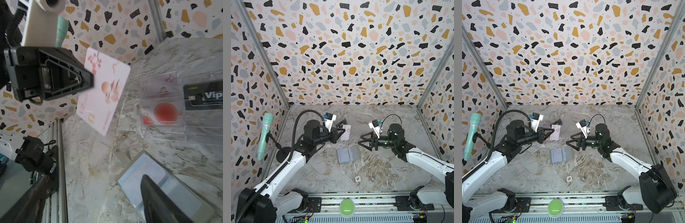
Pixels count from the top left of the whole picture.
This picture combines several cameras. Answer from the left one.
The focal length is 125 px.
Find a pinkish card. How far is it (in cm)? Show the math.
Location: (108, 91)
Edges: (86, 122), (110, 56)
Size in pixels = sqrt((110 - 86)^2 + (122 - 56)^2) = 70 px
Physical size: about 8.3 cm
Distance from the camera = focal length * physical size / size in pixels = 125 * 8.3 / 70 = 14.8 cm
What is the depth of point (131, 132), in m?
0.390
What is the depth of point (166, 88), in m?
0.307
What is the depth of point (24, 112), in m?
0.693
